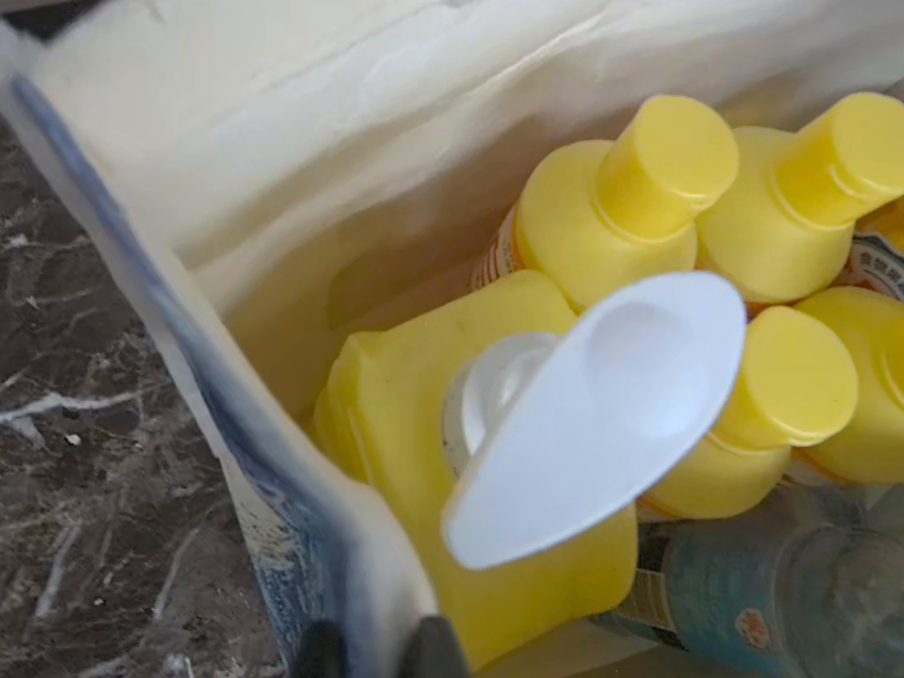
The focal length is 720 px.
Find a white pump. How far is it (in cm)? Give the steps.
Pixel: (523, 434)
Edges: (460, 473), (742, 350)
Size in the image = sqrt((742 - 460)**2 + (473 - 350)**2) = 308 px
Actual size ~ 4.7 cm
Depth = focal length * actual size / size in the image = 720 * 4.7 / 308 = 11.0 cm
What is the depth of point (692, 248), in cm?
19.9
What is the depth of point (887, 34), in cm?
24.2
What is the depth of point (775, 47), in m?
0.230
